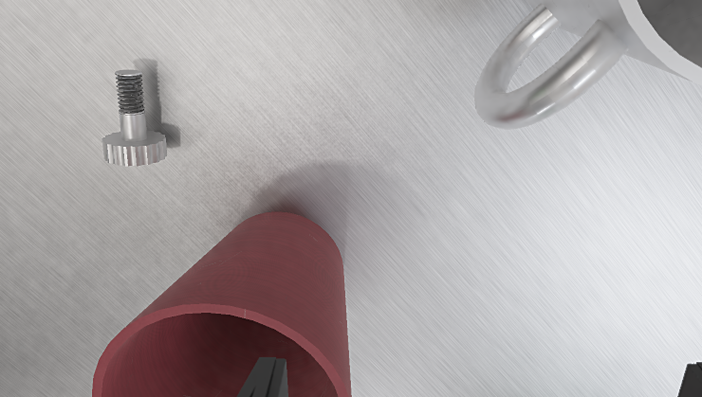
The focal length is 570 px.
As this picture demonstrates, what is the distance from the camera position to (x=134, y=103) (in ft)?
0.733

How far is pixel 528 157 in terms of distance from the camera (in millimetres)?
234

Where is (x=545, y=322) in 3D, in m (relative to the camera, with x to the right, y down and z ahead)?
(0.090, 0.057, 0.263)

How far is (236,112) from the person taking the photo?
237mm

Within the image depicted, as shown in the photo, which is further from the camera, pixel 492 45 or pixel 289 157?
pixel 289 157

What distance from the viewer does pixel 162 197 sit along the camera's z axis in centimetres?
25.5

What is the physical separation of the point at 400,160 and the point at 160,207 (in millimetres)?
109

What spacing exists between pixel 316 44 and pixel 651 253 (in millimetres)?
168

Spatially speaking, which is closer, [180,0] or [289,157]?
[180,0]

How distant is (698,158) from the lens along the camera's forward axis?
0.746 feet

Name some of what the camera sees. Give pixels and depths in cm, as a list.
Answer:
- bolt (133, 127): 22.6 cm
- mug (674, 2): 20.2 cm
- cup (222, 351): 24.3 cm

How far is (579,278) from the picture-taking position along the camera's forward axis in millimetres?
252

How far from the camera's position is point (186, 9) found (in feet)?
0.733

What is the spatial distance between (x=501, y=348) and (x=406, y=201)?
0.088 metres

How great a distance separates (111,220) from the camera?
0.262m

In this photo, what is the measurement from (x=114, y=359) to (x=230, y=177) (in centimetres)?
9.4

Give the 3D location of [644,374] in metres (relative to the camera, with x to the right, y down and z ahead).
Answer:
(0.139, 0.084, 0.269)
